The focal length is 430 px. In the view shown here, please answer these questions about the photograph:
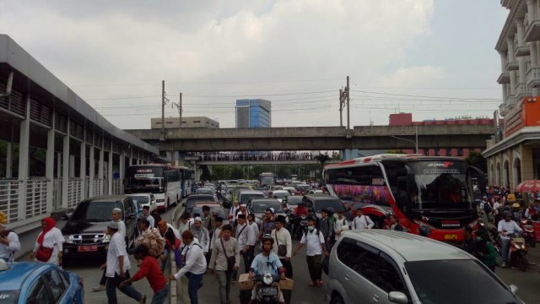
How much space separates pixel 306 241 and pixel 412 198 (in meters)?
5.54

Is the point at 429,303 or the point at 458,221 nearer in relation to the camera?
the point at 429,303

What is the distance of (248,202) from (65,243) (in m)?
9.63

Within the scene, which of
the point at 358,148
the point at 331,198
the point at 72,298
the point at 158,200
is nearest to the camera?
the point at 72,298

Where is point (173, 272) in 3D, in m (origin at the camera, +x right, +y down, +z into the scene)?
(-2.25, 2.79, 9.95)

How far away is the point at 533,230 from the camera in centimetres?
1454

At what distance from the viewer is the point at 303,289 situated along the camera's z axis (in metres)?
9.51

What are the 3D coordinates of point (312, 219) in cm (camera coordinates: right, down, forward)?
(98, 154, 980)

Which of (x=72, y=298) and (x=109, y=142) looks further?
(x=109, y=142)

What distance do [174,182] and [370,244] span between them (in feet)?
97.3

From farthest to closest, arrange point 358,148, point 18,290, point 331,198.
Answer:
point 358,148
point 331,198
point 18,290

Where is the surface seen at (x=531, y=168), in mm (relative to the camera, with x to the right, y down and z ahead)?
(16351, 1027, 26703)

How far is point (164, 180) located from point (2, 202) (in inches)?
617

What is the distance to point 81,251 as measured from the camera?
11109 millimetres

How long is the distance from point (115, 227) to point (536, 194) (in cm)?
1692

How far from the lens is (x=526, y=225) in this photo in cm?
1441

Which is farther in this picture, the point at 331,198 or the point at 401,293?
the point at 331,198

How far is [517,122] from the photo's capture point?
27844 mm

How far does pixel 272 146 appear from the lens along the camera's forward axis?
45.7 m

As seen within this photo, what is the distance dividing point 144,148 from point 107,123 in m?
15.6

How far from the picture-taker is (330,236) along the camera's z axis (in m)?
11.7

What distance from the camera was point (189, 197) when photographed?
68.3ft

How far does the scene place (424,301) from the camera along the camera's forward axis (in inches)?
187
